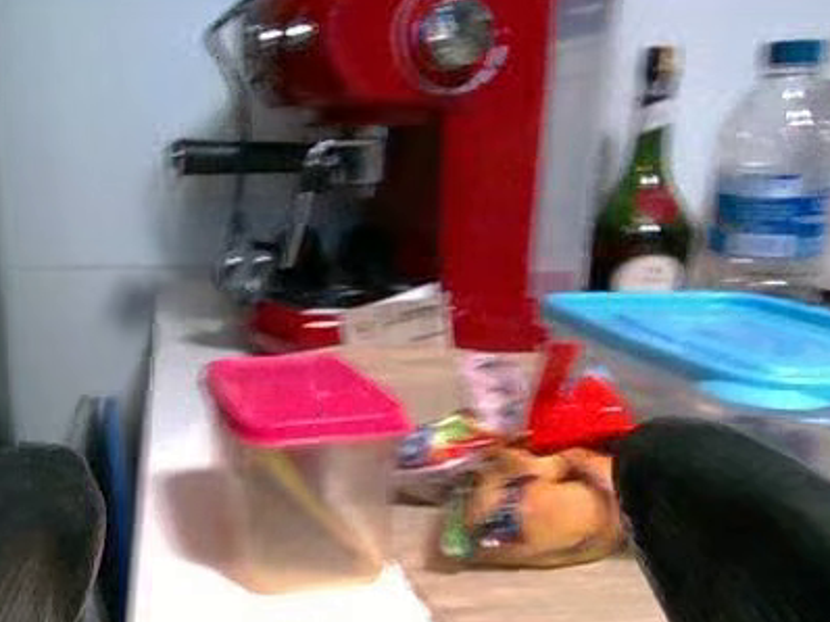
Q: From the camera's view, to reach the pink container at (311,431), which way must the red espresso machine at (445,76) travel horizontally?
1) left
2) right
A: 1) left
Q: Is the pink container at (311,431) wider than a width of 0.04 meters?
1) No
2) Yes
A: 2) Yes
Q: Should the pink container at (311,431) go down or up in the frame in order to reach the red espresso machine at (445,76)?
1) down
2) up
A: 2) up
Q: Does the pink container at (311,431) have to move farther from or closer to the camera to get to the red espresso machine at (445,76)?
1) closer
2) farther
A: 2) farther
